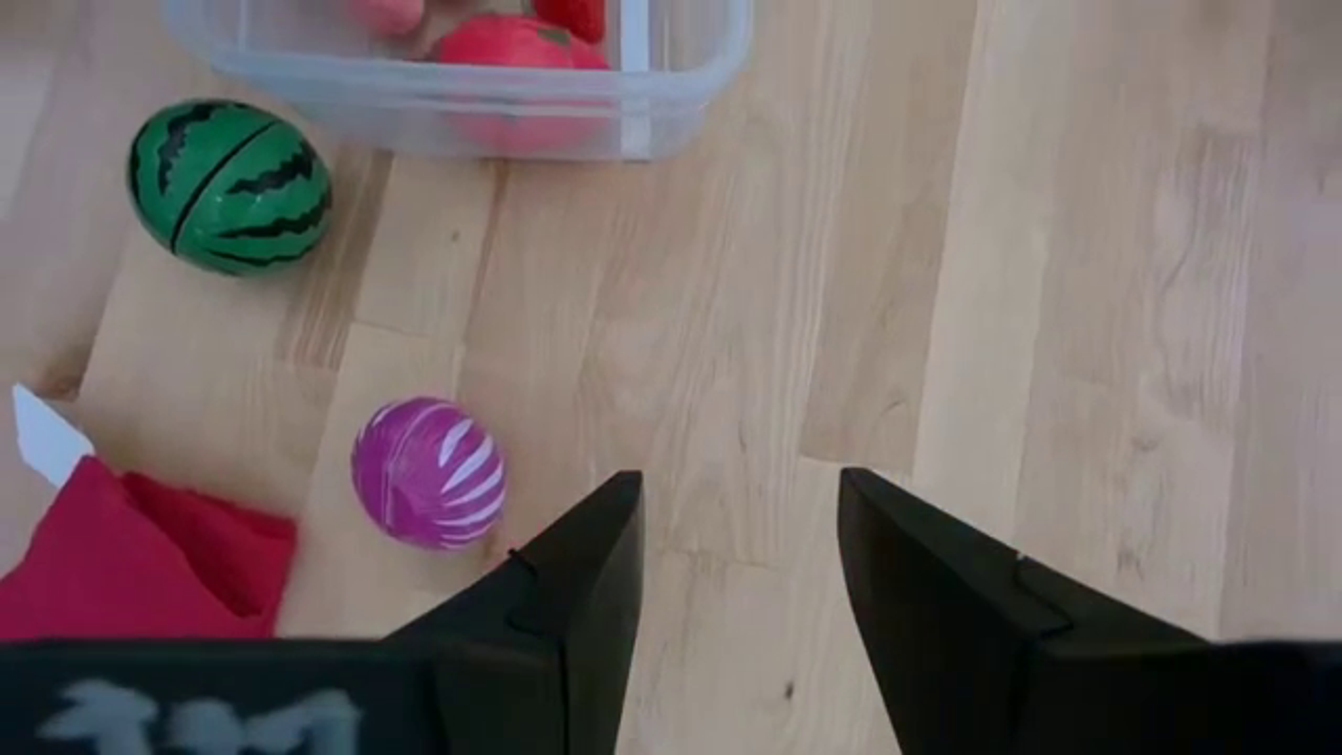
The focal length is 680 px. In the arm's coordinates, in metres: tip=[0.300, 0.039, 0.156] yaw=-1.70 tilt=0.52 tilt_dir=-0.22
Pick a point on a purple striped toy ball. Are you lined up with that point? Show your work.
Purple striped toy ball: at (426, 460)
Spot straight below the gripper: (679, 492)
Gap right in the image ~ -0.085 m
Gap up in the image ~ 0.010 m
Image right, in the arm's axes = (cos(yaw), sin(yaw)) = (cos(-1.70), sin(-1.70)) = (-0.129, -0.992)
Image up, in the arm's axes = (-sin(yaw), cos(yaw)) = (0.992, -0.129)
Move = gap right * image right + gap up * image up = -0.085 * (-0.129, -0.992) + 0.010 * (0.992, -0.129) = (0.021, 0.083) m
Target = tip + move = (0.300, 0.039) + (0.021, 0.083) = (0.321, 0.122) m
Length of the move = sqrt(0.021**2 + 0.083**2) = 0.086 m
Lined up (within 0.02 m)? 0.086 >= 0.02, so no
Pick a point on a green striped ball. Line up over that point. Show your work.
Green striped ball: at (225, 170)
Spot straight below the gripper: (679, 492)
Gap right in the image ~ -0.149 m
Gap up in the image ~ 0.102 m
Image right, in the arm's axes = (cos(yaw), sin(yaw)) = (cos(-1.70), sin(-1.70)) = (-0.129, -0.992)
Image up, in the arm's axes = (-sin(yaw), cos(yaw)) = (0.992, -0.129)
Move = gap right * image right + gap up * image up = -0.149 * (-0.129, -0.992) + 0.102 * (0.992, -0.129) = (0.120, 0.135) m
Target = tip + move = (0.300, 0.039) + (0.120, 0.135) = (0.420, 0.174) m
Length of the move = sqrt(0.120**2 + 0.135**2) = 0.181 m
Lined up already (within 0.02 m)? 0.181 >= 0.02, so no
